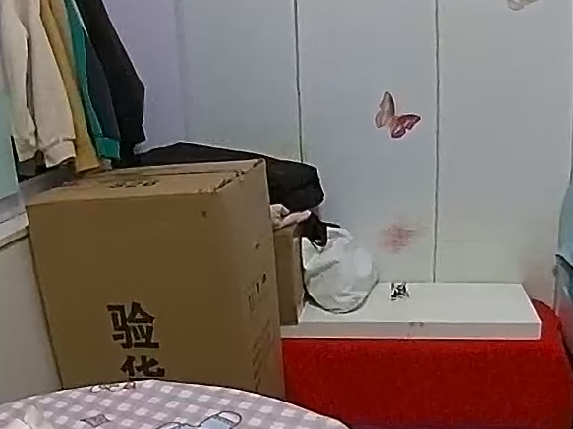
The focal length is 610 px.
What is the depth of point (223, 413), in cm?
60.1
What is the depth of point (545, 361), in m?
1.445
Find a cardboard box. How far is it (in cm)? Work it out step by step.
Position in the image: (289, 264)
Edge pixels: (286, 228), (293, 324)
Size in the image = sqrt((293 - 286)^2 + (324 - 228)^2) = 96 px
Real size: about 24.5 cm
Depth = focal length * real size / size in the image = 610 * 24.5 / 96 = 155.7 cm
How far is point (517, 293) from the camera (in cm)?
165.5
